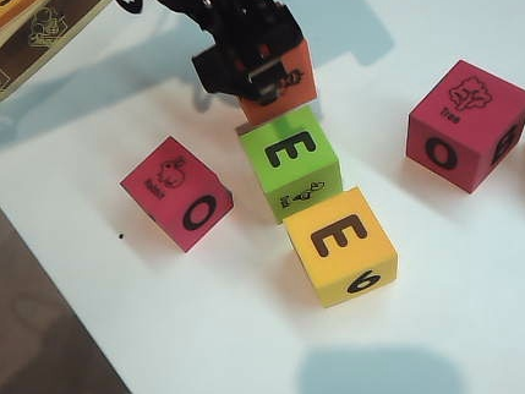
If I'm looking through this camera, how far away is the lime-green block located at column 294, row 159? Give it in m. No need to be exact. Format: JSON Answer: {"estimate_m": 0.36}
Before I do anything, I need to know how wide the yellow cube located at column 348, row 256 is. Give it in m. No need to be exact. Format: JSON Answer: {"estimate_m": 0.05}
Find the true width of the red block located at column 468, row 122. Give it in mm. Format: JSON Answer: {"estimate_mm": 64}
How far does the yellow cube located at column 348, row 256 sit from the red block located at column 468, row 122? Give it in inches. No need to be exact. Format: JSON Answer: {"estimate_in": 4}
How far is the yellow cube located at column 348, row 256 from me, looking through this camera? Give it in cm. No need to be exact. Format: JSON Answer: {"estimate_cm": 32}
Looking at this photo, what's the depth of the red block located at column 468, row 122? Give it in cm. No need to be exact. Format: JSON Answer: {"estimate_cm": 33}
